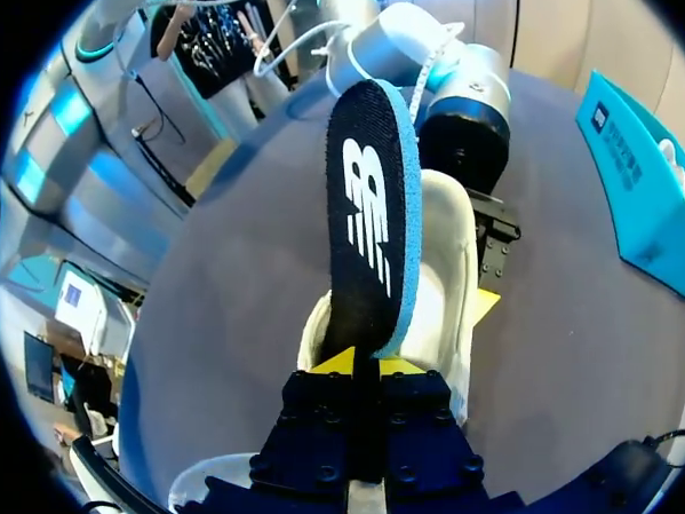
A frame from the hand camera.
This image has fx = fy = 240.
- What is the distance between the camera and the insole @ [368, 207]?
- about 89 millimetres
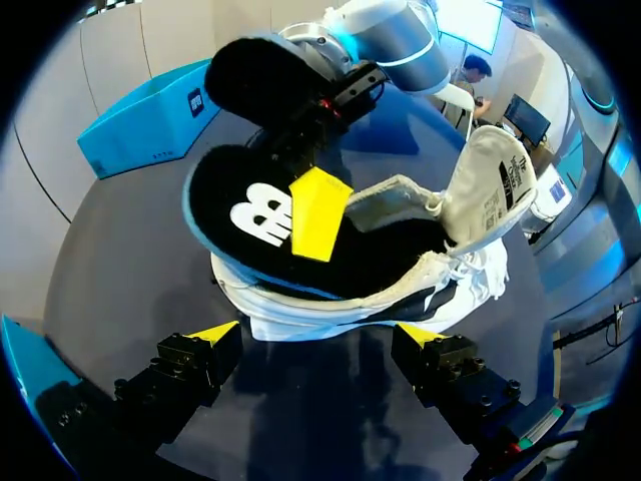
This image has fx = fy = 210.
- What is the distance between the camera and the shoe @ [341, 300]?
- about 110 millimetres
